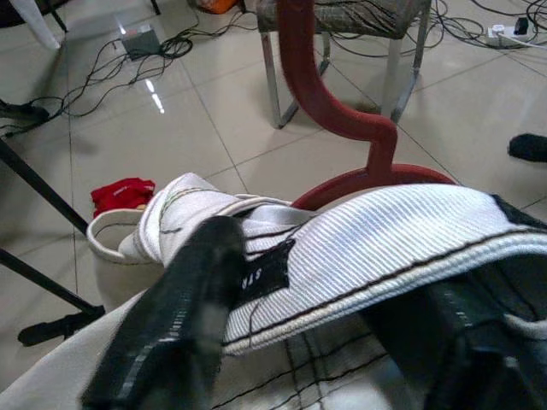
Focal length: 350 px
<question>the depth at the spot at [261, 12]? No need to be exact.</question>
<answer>~0.90 meters</answer>
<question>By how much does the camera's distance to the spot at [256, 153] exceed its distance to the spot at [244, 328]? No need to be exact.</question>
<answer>~1.03 meters</answer>
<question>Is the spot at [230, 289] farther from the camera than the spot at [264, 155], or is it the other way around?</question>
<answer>the spot at [264, 155]</answer>
